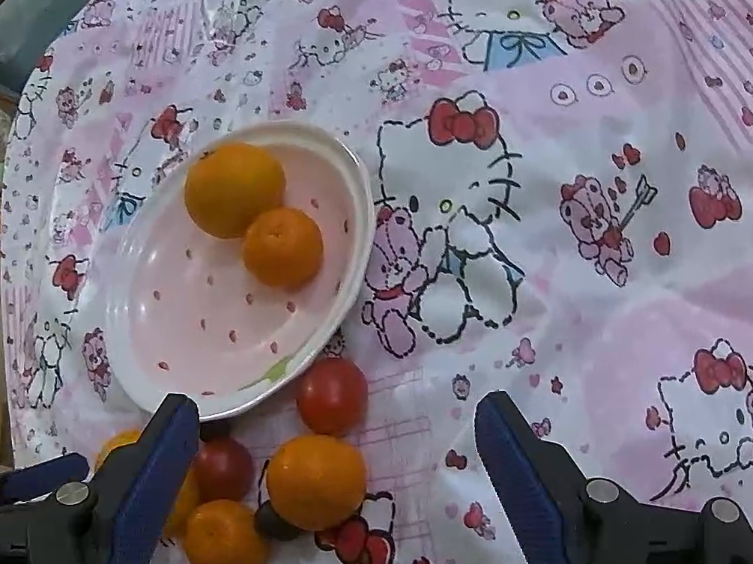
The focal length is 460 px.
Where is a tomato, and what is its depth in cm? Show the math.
Position in the image: (333, 393)
Opposite edges: (296, 397), (368, 397)
Size in pixels = 368 − 296 = 72 px
Real size ≈ 3.2 cm
Distance = focal length × real size ÷ size in pixels = 460 × 3.2 ÷ 72 = 20.4 cm
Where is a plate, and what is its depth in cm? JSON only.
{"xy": [176, 381], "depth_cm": 25.8}
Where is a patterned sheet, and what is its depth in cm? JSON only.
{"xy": [655, 156], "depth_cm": 17.6}
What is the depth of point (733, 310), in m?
0.141
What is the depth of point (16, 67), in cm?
43.5
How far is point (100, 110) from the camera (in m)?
0.447
